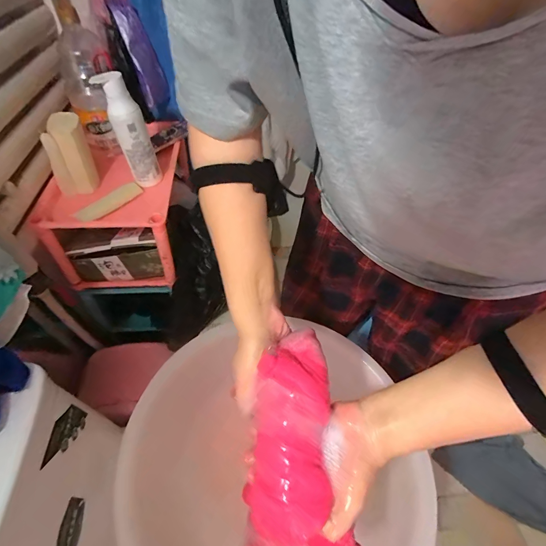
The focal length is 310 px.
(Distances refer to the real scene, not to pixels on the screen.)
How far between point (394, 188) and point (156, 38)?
0.887 m

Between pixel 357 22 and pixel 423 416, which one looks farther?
pixel 423 416

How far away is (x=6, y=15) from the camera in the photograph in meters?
0.592

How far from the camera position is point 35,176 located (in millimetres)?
637

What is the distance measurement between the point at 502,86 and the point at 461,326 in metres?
0.385

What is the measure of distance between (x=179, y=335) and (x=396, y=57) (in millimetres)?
774

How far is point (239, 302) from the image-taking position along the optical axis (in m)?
0.345

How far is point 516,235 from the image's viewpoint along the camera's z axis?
20.1 cm

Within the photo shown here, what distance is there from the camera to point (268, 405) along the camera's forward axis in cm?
31.3

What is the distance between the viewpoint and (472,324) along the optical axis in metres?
0.449

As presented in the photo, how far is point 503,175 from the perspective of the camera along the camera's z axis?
0.174 metres

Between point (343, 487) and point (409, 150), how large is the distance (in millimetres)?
285

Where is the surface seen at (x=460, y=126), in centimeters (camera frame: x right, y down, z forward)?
(10.1, -8.0, 17.3)

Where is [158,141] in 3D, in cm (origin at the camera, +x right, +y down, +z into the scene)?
(-30.3, -34.6, 81.1)

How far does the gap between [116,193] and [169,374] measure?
0.430 metres

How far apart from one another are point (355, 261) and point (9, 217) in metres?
0.636

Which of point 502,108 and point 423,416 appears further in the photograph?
point 423,416

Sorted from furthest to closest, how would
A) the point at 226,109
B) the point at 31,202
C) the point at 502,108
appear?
the point at 31,202 → the point at 226,109 → the point at 502,108

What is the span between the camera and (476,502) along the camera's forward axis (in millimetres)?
1073

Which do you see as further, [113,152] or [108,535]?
[113,152]

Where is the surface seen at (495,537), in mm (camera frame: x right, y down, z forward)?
(668, 795, 981)

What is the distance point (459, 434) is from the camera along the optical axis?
28.3cm

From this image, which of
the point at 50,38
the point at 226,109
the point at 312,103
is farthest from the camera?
the point at 50,38
